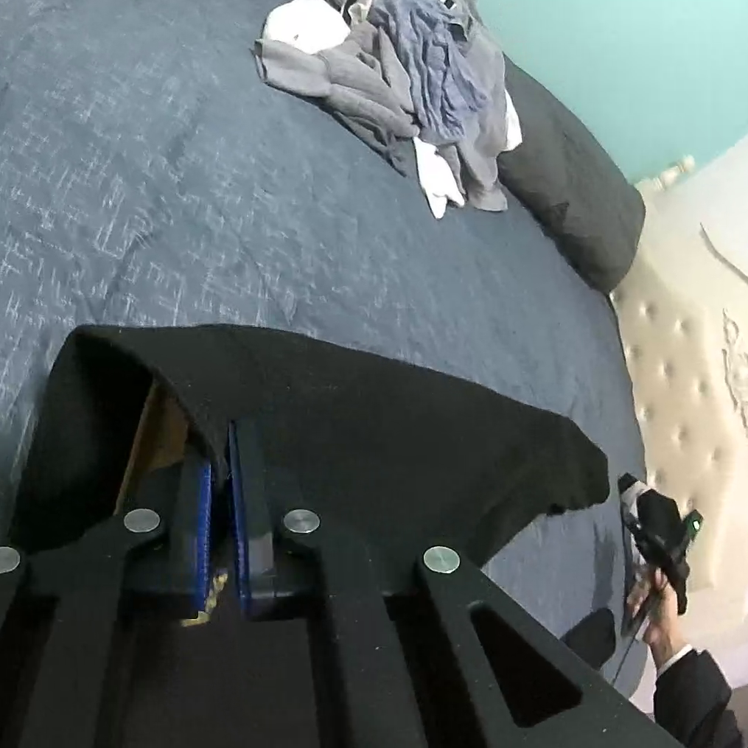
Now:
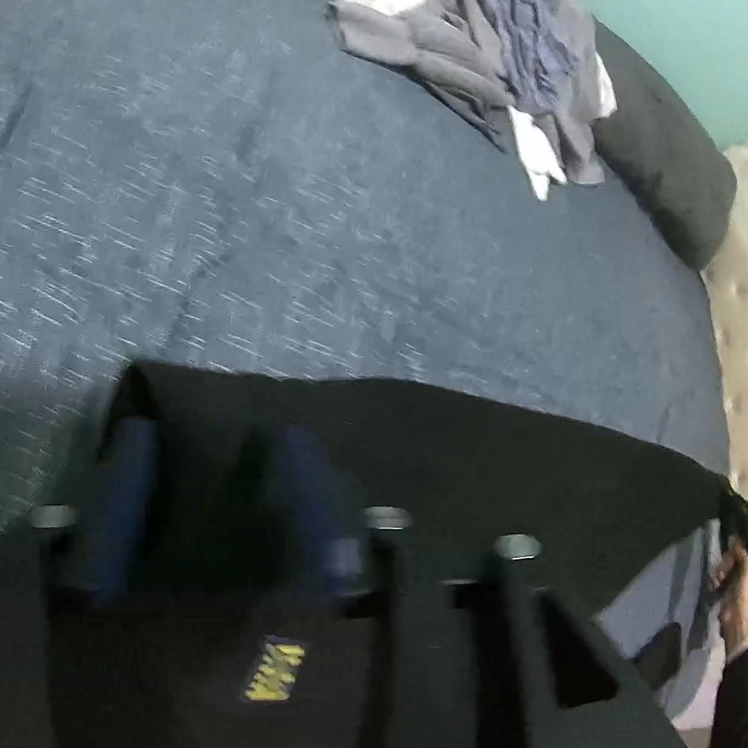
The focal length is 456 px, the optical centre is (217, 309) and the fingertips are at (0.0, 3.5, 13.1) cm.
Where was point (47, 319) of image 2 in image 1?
[13, 269]
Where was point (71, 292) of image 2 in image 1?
[32, 250]
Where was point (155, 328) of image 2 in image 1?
[98, 284]
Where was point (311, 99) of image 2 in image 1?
[232, 120]
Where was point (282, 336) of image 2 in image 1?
[199, 300]
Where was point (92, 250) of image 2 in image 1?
[50, 220]
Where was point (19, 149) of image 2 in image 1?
out of view
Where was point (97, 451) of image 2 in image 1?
[49, 375]
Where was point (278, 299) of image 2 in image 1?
[197, 272]
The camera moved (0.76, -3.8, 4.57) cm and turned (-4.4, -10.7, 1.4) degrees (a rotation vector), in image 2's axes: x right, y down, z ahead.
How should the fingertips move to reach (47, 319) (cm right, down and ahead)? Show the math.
Same point in image 1: (13, 269)
Lens distortion: significant, but it mostly cancels in the depth
Without the rotation = (13, 269) rotated by (4.4, 10.7, -1.4) degrees = (106, 241)
Parallax in y = 241 - 319 = -78 px
Pixels from centre = 241 - 309 = -68 px
Depth = (focal length · move down - pixels from centre · move ahead) / parallax = (456 · (-3.8) - (-68) · 4.57) / (-78) = (-1732.8 - (-310.76)) / (-78) = -1422.04 / (-78) = 18.2 cm
Right of the camera ≈ -7.1 cm
Down from the camera ≈ 0.4 cm
From the fingertips = (right, down, depth) - fingertips = (-7.1, 0.4, 18.2) - (0.0, 3.5, 13.1) = (-7.1, -3.1, 5.1) cm
Would closing now pinch that exact spot? no
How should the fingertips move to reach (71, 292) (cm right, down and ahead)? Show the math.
Same point in image 1: (32, 250)
Lens distortion: small
Without the rotation = (32, 250) rotated by (4.4, 10.7, -1.4) degrees = (122, 222)
Parallax in y = 222 - 292 = -70 px
Pixels from centre = 222 - 309 = -87 px
Depth = (focal length · move down - pixels from centre · move ahead) / parallax = (456 · (-3.8) - (-87) · 4.57) / (-70) = (-1732.8 - (-397.59)) / (-70) = -1335.21 / (-70) = 19.1 cm
Right of the camera ≈ -6.3 cm
Down from the camera ≈ -0.7 cm
From the fingertips = (right, down, depth) - fingertips = (-6.3, -0.7, 19.1) - (0.0, 3.5, 13.1) = (-6.3, -4.2, 6.0) cm
Would closing now pinch that exact spot? no
